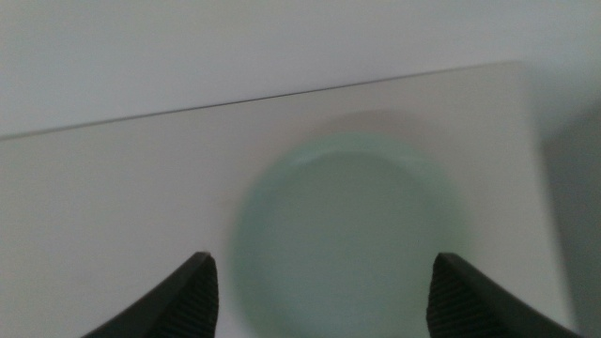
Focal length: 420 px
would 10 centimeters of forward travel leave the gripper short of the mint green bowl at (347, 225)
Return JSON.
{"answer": true}
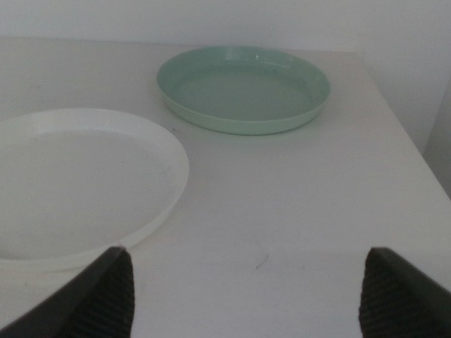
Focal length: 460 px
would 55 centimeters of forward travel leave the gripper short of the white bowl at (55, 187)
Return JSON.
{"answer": false}
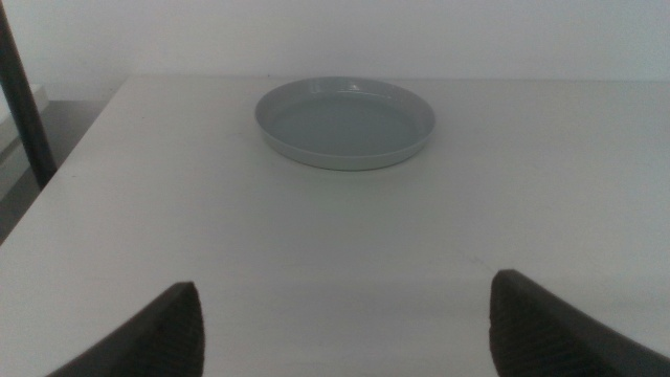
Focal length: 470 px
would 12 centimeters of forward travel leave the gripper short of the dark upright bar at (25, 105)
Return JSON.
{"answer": true}
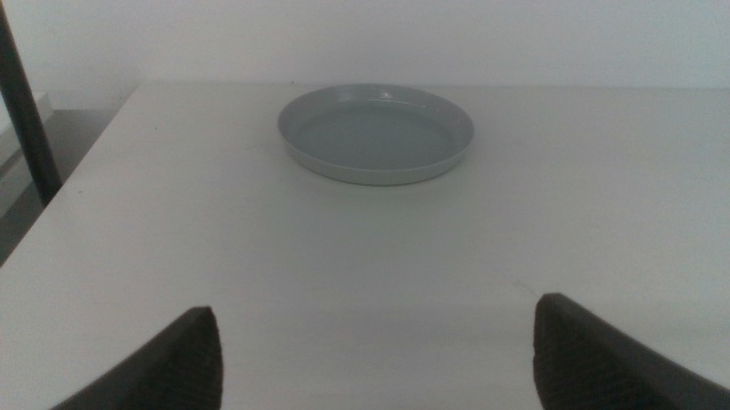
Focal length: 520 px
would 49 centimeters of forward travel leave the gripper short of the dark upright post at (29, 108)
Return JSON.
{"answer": false}
